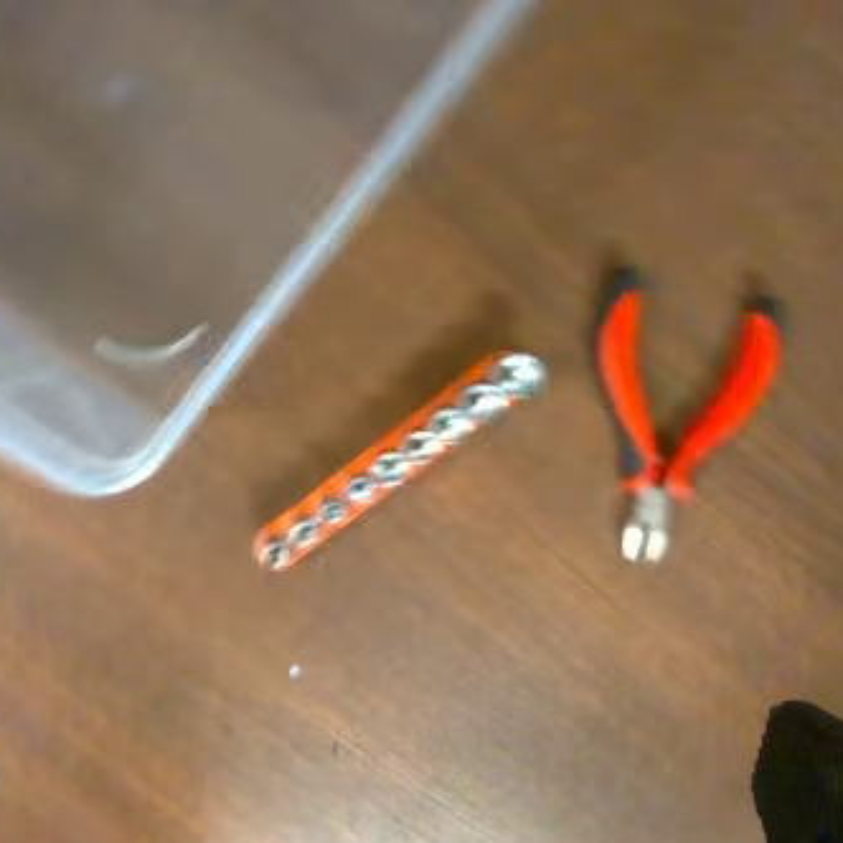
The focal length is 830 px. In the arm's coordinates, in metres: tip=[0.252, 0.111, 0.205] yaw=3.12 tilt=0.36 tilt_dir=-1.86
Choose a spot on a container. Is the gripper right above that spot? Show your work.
Container: at (29, 194)
Spot straight below the gripper: (312, 489)
Error right in the picture ≈ -0.098 m
Error up in the picture ≈ 0.103 m
Picture right, in the arm's axes = (cos(yaw), sin(yaw)) = (cos(3.12), sin(3.12)) = (-1.000, 0.022)
Picture up, in the arm's axes = (-sin(yaw), cos(yaw)) = (-0.022, -1.000)
Move = error right * picture right + error up * picture up = -0.098 * (-1.000, 0.022) + 0.103 * (-0.022, -1.000) = (0.096, -0.105) m
New position = tip + move = (0.252, 0.111) + (0.096, -0.105) = (0.348, 0.006) m
Distance to move = sqrt(0.096^2 + (-0.105)^2) = 0.142 m
Lined up (within 0.02 m)? 0.142 >= 0.02, so no
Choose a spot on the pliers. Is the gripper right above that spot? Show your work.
Pliers: at (656, 478)
Spot straight below the gripper: (312, 489)
Error right in the picture ≈ 0.131 m
Error up in the picture ≈ 0.003 m
Picture right, in the arm's axes = (cos(yaw), sin(yaw)) = (cos(3.12), sin(3.12)) = (-1.000, 0.022)
Picture up, in the arm's axes = (-sin(yaw), cos(yaw)) = (-0.022, -1.000)
Move = error right * picture right + error up * picture up = 0.131 * (-1.000, 0.022) + 0.003 * (-0.022, -1.000) = (-0.131, 0.000) m
New position = tip + move = (0.252, 0.111) + (-0.131, 0.000) = (0.121, 0.111) m
Distance to move = sqrt((-0.131)^2 + 0.000^2) = 0.131 m
Lined up (within 0.02 m)? 0.131 >= 0.02, so no
